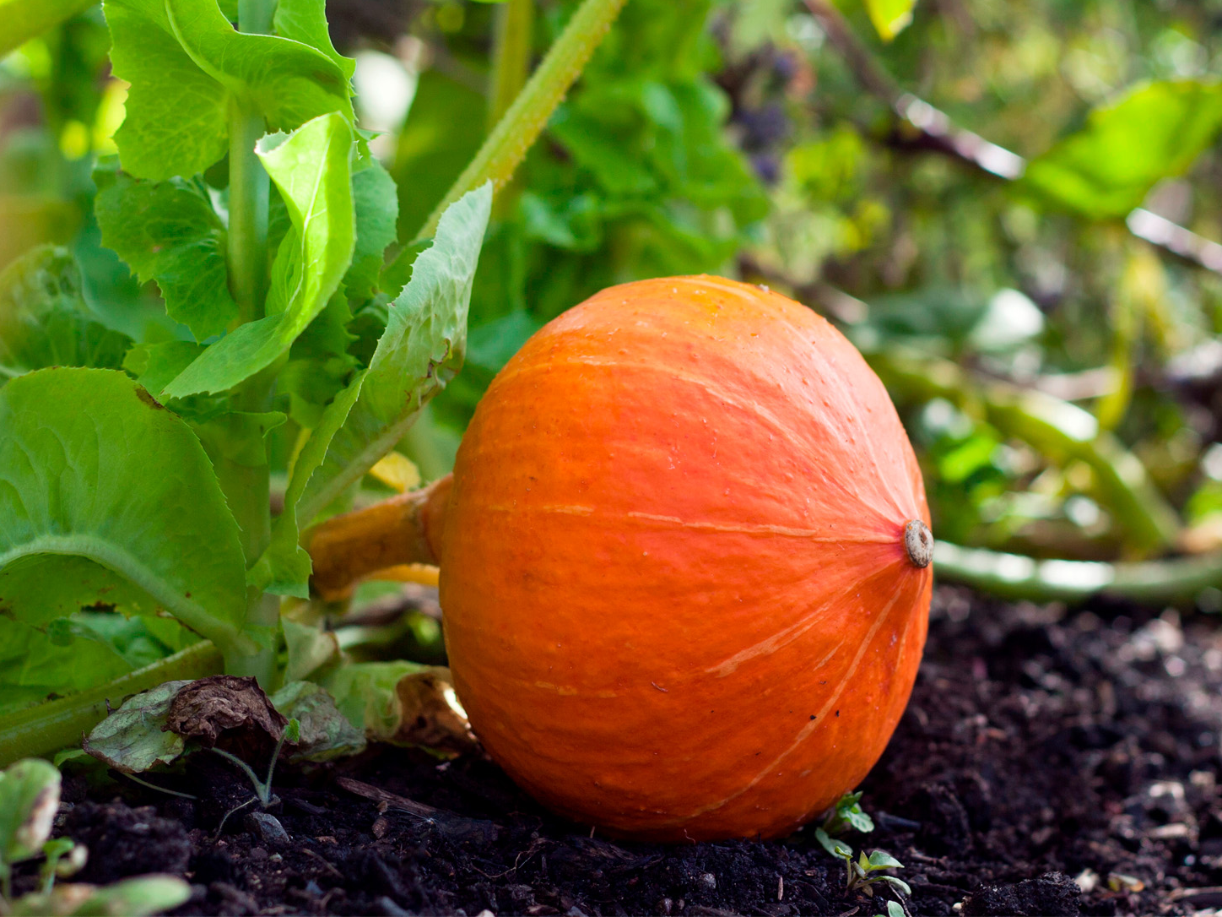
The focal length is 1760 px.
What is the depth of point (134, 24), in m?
0.53
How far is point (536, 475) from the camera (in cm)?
56.7
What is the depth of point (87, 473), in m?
0.54
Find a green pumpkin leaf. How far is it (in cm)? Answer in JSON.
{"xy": [78, 517], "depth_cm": 54.0}
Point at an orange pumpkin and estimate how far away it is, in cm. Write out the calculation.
Location: (683, 563)
Opposite edges: (670, 280), (691, 838)
Apparent size = sqrt((691 - 670)^2 + (838 - 280)^2) = 558 px
Real size ≈ 18.0 cm
Distance from the camera = focal length * real size / apparent size = 1760 * 18.0 / 558 = 56.8 cm
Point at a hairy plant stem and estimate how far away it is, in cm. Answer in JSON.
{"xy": [251, 276], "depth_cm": 56.9}
